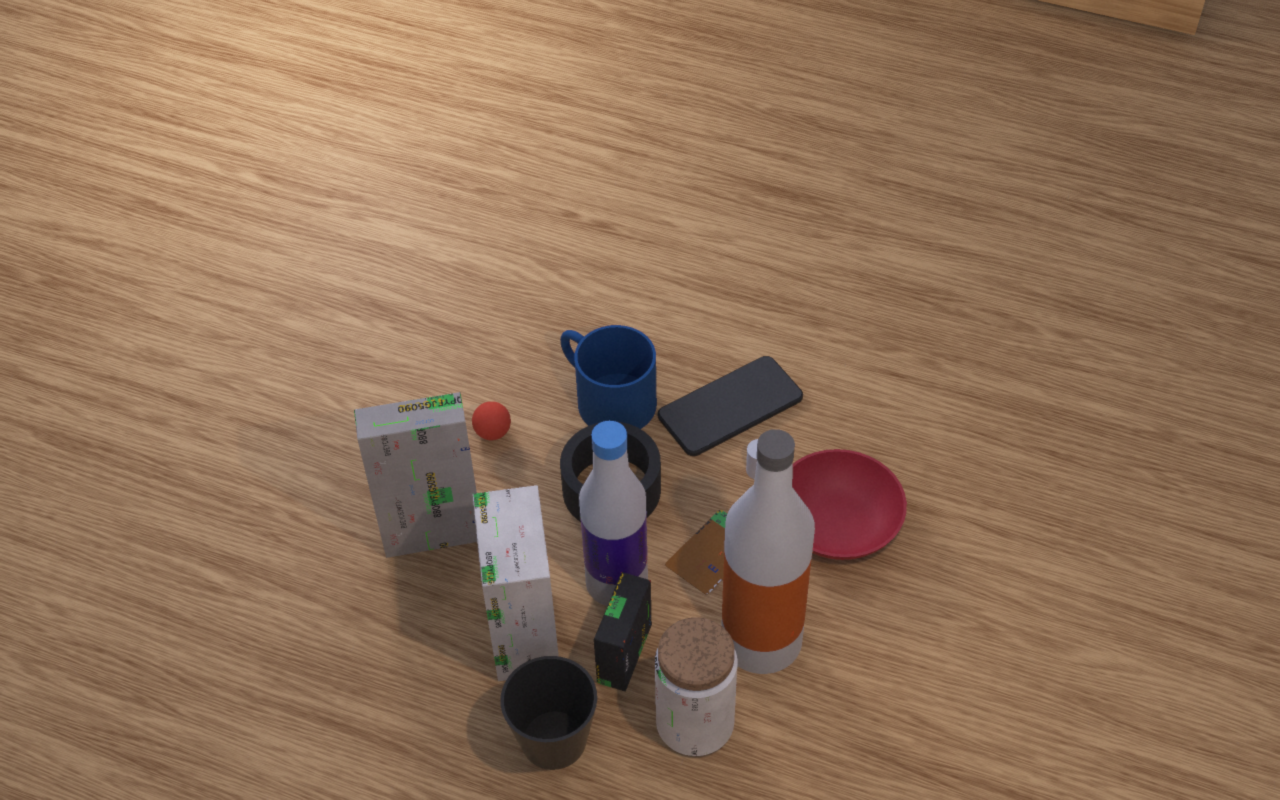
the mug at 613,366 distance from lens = 5.9 feet
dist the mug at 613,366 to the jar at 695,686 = 1.5 feet
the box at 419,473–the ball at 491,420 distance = 0.6 feet
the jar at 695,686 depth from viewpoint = 4.7 feet
